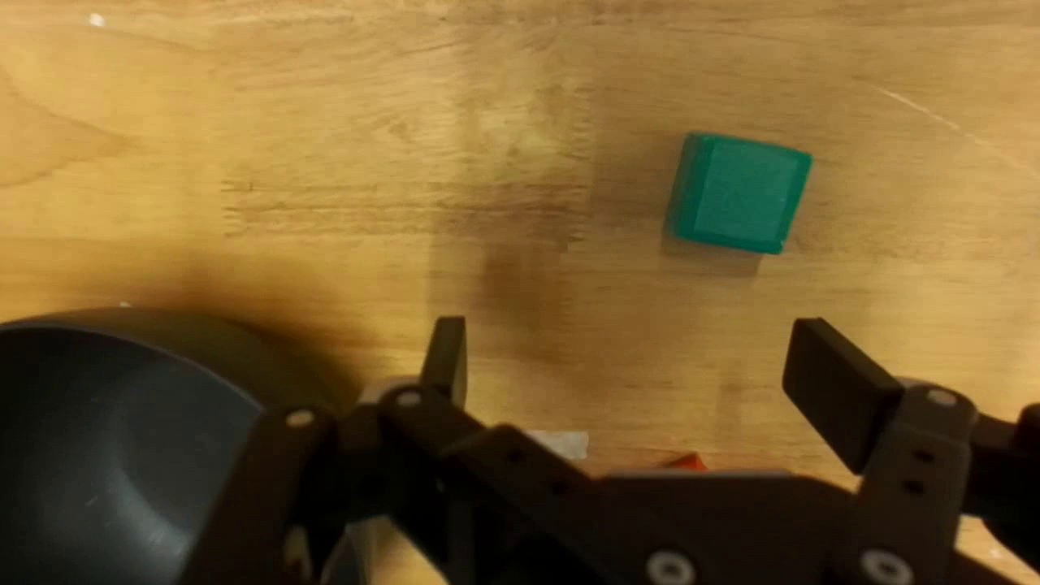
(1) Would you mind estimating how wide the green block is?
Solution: 4.0 centimeters
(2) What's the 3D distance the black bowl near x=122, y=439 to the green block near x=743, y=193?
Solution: 27.4 centimeters
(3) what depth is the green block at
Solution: 19.1 centimeters
